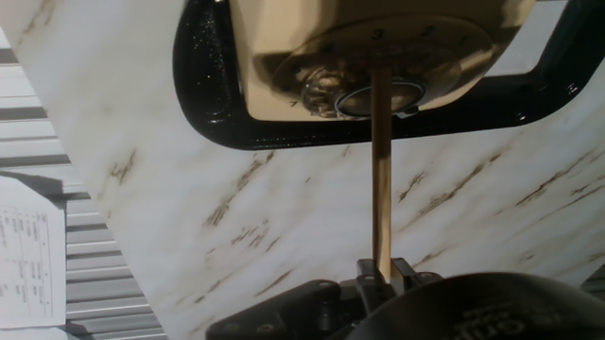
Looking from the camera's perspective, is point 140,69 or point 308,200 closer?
point 140,69

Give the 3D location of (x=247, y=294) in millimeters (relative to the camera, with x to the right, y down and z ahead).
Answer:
(-76, 151, 526)

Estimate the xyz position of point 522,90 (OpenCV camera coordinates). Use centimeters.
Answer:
(16.1, -6.1, 32.3)

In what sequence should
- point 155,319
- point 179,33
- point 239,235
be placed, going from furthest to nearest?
1. point 155,319
2. point 239,235
3. point 179,33

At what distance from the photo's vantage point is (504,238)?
506mm

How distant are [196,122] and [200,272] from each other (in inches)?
9.13

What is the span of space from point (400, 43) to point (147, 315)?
498 mm

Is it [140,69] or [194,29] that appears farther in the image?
[140,69]

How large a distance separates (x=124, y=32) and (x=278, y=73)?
0.131 meters

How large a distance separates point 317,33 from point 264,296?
0.430 metres

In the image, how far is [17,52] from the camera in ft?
0.852

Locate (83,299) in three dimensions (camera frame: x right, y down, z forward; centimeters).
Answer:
(-25.6, 14.6, 48.9)

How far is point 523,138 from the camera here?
1.242ft

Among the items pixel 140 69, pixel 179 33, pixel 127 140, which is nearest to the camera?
pixel 179 33

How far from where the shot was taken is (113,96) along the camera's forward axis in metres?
0.292

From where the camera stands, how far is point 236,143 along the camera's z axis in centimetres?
32.2

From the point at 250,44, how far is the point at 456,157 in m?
0.259

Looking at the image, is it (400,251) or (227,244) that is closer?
(227,244)

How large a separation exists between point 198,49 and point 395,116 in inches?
6.06

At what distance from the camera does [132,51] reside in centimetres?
26.9

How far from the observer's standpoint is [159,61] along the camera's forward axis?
27.6 cm

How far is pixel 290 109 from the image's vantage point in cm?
23.9

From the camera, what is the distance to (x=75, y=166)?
1.099 feet
